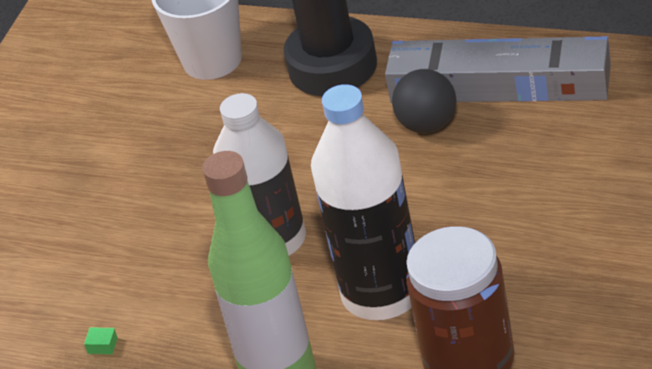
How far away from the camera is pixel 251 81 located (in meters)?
1.918

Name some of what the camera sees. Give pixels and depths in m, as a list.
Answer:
- bottle (363, 208): 1.586 m

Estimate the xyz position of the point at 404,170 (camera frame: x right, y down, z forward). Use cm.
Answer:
(6.8, -1.2, 179.6)

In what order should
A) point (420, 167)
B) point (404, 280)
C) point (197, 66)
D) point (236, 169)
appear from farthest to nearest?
point (197, 66) → point (420, 167) → point (404, 280) → point (236, 169)

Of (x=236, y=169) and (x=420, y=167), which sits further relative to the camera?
(x=420, y=167)

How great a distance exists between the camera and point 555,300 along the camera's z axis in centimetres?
165.4

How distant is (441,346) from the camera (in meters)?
1.564

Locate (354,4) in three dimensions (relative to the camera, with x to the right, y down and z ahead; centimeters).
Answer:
(4.7, -29.4, 337.3)

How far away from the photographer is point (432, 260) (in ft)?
5.069

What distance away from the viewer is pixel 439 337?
1.558 metres

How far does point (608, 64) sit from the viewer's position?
183.1 centimetres

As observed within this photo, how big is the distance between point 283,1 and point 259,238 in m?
1.921

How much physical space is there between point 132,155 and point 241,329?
0.350 m

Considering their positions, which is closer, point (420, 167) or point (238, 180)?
point (238, 180)

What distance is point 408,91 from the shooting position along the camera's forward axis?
70.52 inches

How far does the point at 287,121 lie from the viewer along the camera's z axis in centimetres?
186.8

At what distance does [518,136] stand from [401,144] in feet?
0.337

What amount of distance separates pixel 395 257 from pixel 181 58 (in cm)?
39.2
